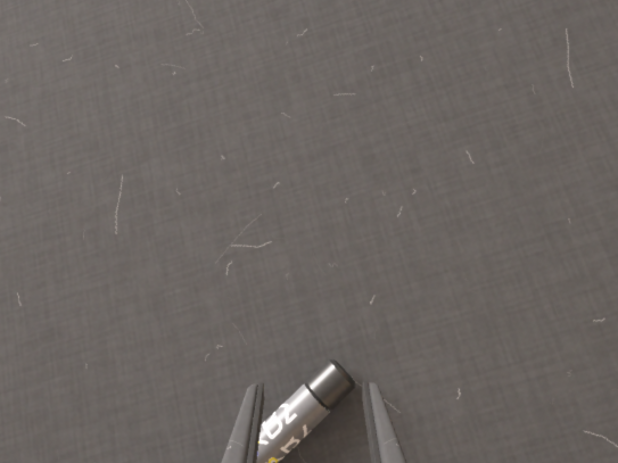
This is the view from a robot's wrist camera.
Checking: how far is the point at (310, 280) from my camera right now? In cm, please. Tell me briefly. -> The camera is 18.1 cm from the point at (310, 280).
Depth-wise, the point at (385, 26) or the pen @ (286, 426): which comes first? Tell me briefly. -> It looks like the pen @ (286, 426) is nearer.
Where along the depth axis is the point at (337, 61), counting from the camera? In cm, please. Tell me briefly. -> About 20.0 cm from the camera.
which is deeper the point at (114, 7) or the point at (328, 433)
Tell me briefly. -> The point at (114, 7) is more distant.
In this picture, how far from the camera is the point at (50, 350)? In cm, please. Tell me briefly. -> Looks like 19.1 cm.
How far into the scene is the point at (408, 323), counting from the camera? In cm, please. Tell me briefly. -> The camera is 17.2 cm from the point at (408, 323).
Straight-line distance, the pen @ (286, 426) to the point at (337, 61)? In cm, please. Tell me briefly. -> Best guess: 12.1 cm.
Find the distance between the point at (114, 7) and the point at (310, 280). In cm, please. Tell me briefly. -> Best guess: 13.4 cm.
